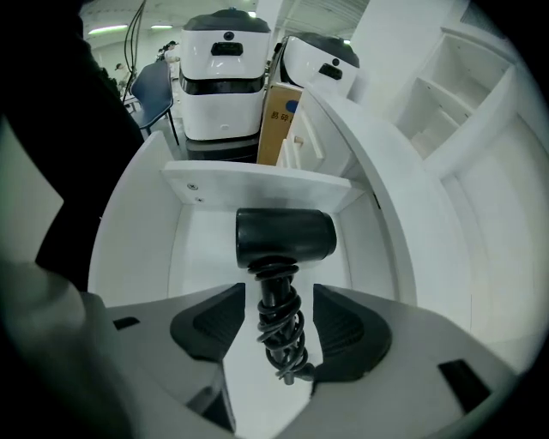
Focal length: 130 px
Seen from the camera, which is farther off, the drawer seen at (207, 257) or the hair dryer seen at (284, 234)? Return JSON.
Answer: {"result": "drawer"}
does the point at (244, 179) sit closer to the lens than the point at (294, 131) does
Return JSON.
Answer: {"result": true}
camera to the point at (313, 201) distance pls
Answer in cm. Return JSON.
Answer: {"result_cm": 19.6}
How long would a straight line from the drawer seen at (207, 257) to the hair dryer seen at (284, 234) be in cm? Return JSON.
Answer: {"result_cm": 11.9}
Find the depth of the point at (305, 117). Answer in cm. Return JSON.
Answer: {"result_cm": 30.7}
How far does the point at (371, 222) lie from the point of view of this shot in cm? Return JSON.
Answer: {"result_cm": 15.4}
